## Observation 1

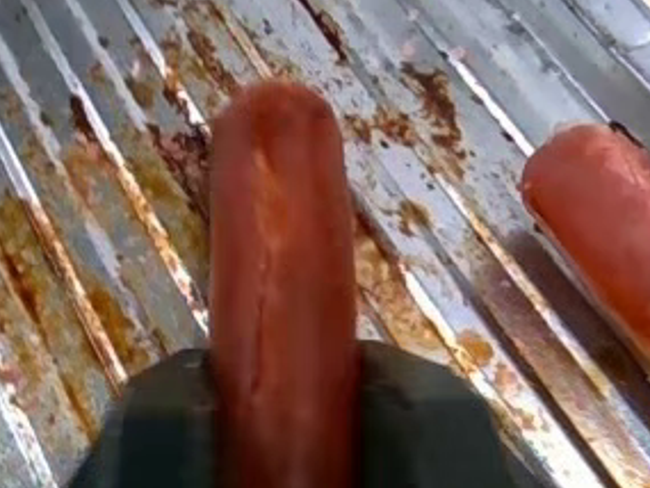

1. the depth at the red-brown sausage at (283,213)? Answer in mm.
94
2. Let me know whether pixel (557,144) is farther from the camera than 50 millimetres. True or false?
true
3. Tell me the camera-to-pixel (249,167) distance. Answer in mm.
97
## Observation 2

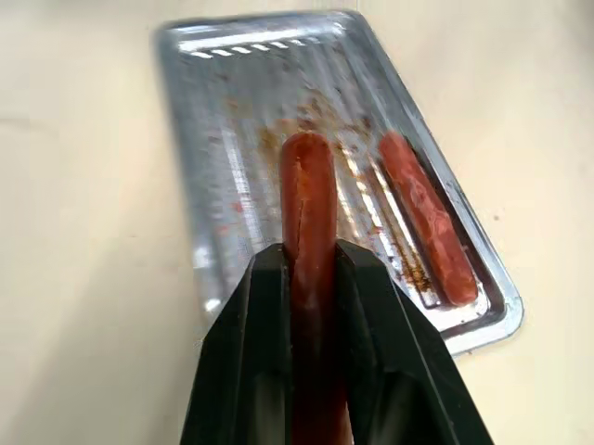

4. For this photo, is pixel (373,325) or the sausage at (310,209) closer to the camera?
pixel (373,325)
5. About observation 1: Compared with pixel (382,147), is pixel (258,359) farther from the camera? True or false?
false
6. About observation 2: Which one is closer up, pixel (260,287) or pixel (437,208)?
pixel (260,287)
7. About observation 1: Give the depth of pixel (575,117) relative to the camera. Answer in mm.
121
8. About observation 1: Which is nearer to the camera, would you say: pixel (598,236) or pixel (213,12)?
pixel (598,236)
